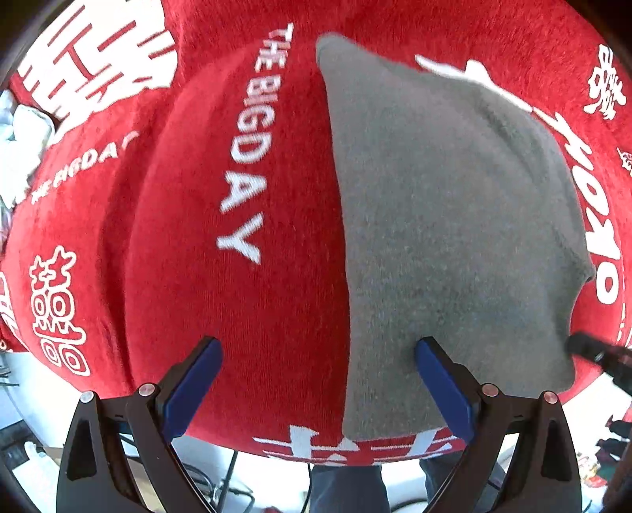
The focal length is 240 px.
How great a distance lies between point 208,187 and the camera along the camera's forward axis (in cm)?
17.3

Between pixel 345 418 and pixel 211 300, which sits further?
pixel 211 300

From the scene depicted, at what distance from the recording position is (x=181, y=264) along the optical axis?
170 mm

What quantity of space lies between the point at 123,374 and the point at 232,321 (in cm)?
16.6

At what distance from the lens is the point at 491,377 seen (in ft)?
0.341

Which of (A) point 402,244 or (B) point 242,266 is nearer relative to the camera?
(A) point 402,244

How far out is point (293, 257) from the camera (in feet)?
0.520

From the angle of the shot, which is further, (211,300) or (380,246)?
(211,300)

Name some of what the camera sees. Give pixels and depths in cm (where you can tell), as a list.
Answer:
- white crumpled cloth (20,139)
- red blanket (245,316): 16.0 cm
- small grey knit garment (446,237): 10.6 cm

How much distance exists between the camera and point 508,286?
106 millimetres

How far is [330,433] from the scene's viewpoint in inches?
6.28

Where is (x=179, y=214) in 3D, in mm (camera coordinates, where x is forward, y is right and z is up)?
(176, -117, 44)

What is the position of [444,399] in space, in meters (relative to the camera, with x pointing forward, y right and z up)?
(0.075, 0.049, -0.052)

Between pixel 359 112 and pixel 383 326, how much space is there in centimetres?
12.2

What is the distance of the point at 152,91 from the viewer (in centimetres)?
21.4

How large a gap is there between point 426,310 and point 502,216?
0.075 m

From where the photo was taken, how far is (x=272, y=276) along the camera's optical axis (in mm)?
159

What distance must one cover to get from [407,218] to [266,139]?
0.131 metres
